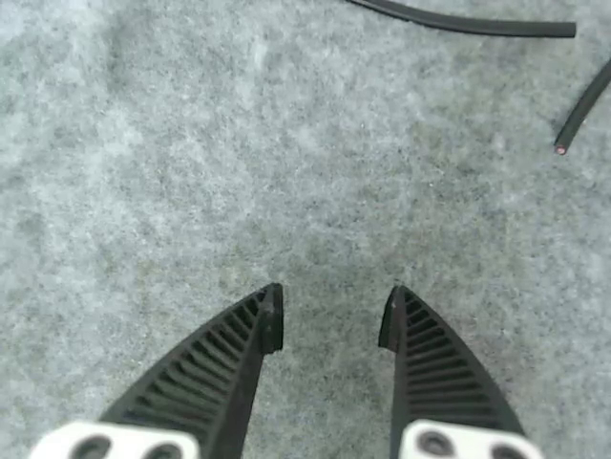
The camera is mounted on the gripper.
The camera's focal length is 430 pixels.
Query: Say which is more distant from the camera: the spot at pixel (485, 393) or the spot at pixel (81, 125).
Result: The spot at pixel (81, 125).
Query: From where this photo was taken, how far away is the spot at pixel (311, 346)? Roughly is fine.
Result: 5 inches.
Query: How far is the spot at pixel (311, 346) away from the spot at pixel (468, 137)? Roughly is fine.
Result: 3 inches.
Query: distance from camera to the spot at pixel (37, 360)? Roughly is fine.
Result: 5 inches.
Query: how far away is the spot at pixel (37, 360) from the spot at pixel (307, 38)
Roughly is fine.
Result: 5 inches.
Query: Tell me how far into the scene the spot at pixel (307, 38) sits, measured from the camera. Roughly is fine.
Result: 6 inches.
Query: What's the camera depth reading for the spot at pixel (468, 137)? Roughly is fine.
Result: 6 inches.
